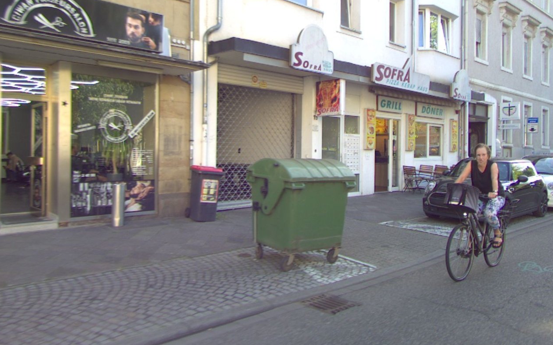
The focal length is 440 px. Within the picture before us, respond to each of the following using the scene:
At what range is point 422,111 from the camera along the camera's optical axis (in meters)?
15.8

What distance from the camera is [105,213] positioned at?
25.9ft

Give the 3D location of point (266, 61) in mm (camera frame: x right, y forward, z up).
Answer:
(-223, 9203, 2290)

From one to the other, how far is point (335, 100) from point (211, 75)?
349 centimetres

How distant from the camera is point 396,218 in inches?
395

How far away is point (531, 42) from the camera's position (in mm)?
23689

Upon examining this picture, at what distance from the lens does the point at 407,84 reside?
506 inches

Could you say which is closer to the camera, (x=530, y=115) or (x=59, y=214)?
(x=59, y=214)

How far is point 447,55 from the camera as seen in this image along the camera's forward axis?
15.7m

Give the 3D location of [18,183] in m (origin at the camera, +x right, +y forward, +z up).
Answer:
(-7.15, 11.72, -0.31)

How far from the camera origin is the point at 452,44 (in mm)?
16565

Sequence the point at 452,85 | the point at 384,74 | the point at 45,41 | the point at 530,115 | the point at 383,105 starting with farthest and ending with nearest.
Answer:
the point at 530,115, the point at 452,85, the point at 383,105, the point at 384,74, the point at 45,41

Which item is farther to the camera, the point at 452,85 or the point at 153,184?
the point at 452,85

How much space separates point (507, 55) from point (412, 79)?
11622mm

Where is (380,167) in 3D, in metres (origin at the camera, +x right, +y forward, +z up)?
(4.02, 17.23, 0.18)

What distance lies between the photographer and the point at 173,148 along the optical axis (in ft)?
29.1

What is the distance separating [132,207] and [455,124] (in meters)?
13.5

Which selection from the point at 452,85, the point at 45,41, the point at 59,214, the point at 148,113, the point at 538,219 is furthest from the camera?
the point at 452,85

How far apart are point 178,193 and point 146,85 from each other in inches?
89.5

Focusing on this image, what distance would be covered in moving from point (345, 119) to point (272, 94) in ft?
8.57

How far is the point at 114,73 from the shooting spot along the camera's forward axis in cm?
787

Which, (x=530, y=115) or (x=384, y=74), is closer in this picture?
(x=384, y=74)

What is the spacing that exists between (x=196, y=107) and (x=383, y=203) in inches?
220
